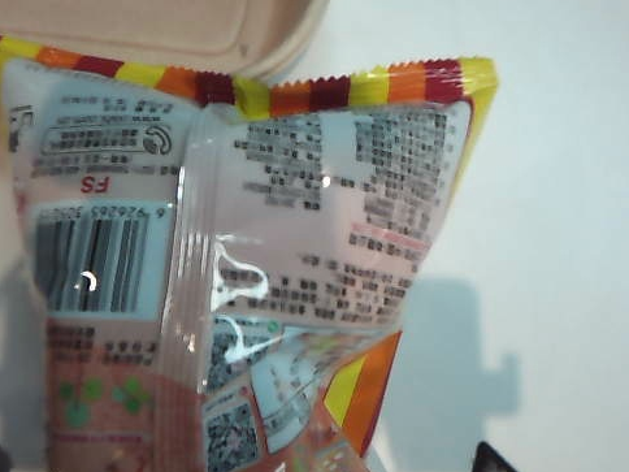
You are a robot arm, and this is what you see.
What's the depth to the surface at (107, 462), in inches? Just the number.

4.5

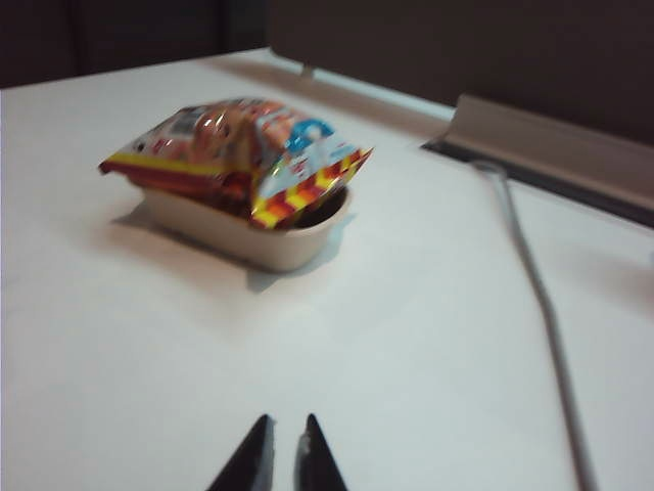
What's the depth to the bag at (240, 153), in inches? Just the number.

13.4

